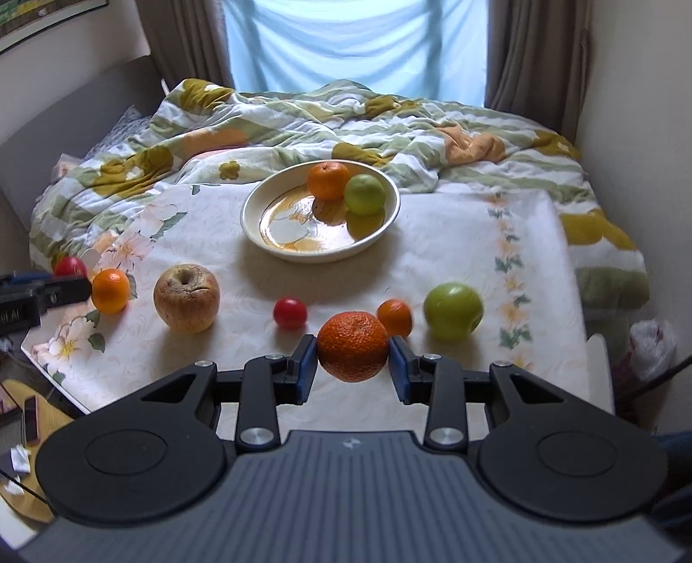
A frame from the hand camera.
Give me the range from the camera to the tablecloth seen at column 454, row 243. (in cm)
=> 36.5 cm.
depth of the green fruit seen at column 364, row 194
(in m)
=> 0.370 m.
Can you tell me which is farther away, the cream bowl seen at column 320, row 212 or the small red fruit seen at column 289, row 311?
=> The cream bowl.
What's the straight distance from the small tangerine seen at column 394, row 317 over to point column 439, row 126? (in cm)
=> 87.8 cm.
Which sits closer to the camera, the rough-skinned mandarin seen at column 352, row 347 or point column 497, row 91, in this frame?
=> The rough-skinned mandarin seen at column 352, row 347.
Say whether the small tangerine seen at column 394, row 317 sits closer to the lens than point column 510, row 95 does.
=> Yes.
